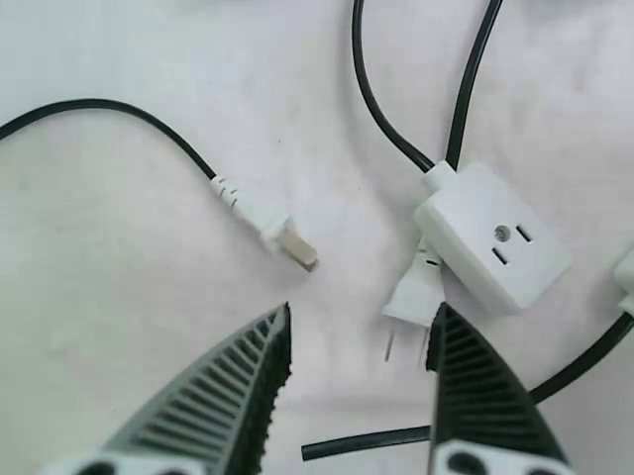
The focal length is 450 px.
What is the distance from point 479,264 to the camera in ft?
0.48

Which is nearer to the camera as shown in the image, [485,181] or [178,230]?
[485,181]

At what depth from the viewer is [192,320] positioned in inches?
7.13

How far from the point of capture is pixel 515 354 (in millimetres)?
166

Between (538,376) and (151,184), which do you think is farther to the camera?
(151,184)

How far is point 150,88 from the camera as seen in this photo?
0.19 metres

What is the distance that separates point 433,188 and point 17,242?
0.574ft

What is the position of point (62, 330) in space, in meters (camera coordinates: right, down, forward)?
(-0.106, 0.038, 0.187)

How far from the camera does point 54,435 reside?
18.4 centimetres

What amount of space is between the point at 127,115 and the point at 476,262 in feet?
0.51

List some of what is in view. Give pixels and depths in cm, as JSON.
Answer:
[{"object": "white two-prong plug", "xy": [416, 295], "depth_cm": 16.3}, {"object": "white outlet socket", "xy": [492, 238], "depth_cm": 14.8}, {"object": "flat metal-tipped connector", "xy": [288, 242], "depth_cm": 16.3}]

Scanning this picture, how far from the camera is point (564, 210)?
0.17 m

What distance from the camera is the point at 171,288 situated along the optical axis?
18.3 cm

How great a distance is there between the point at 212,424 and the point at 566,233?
14.5cm

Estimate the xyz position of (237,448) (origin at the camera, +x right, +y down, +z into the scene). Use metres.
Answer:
(-0.015, 0.038, 0.080)

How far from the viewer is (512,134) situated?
17.3 centimetres

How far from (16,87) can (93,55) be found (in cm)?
3.9
